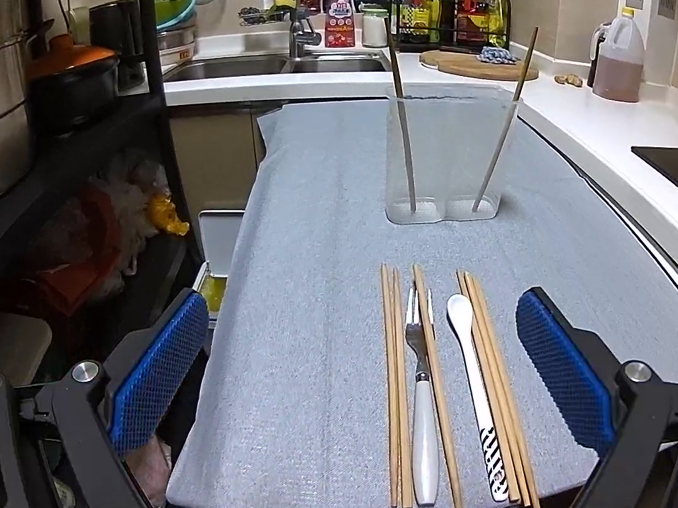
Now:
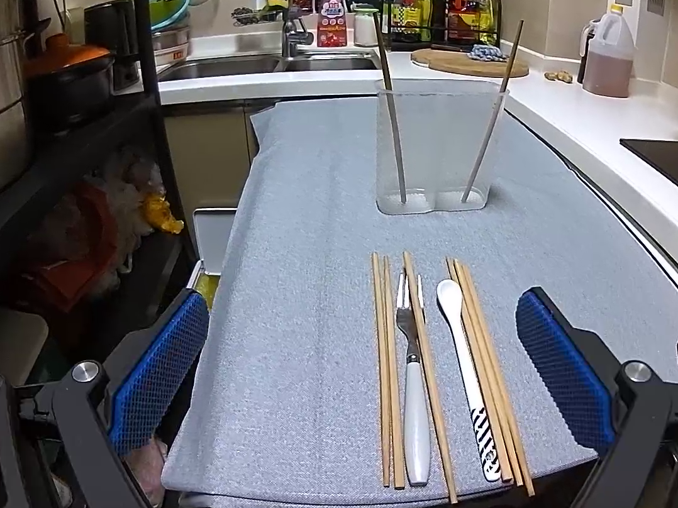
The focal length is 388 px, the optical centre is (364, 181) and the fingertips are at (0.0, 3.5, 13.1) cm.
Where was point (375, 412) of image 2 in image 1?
[383, 430]
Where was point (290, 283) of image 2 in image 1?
[297, 295]
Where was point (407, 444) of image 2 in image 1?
[415, 464]
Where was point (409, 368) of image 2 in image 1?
[418, 387]
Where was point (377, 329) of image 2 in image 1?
[385, 345]
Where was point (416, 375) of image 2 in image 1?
[425, 394]
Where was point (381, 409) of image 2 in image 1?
[389, 428]
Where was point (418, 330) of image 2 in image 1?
[428, 347]
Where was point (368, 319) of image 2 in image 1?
[377, 334]
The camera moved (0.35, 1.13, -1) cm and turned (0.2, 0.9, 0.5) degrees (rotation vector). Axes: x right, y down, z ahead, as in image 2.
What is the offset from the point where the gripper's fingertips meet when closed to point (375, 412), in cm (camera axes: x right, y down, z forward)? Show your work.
Same point in image 1: (383, 430)
Lens distortion: too large to triangulate
Depth ≈ 23.7 cm
Right of the camera ≈ 0.8 cm
Down from the camera ≈ 16.2 cm
From the fingertips = (right, down, depth) − fingertips = (0.8, 16.2, 23.7) − (0.0, 3.5, 13.1) = (0.8, 12.7, 10.6) cm
Between the fingers? no
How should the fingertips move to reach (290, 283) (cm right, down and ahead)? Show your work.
Same point in image 1: (297, 295)
Lens distortion: too large to triangulate
Depth ≈ 35.3 cm
Right of the camera ≈ -6.9 cm
Down from the camera ≈ 9.6 cm
From the fingertips = (right, down, depth) − fingertips = (-6.9, 9.6, 35.3) − (0.0, 3.5, 13.1) = (-6.9, 6.1, 22.2) cm
Between the fingers? no
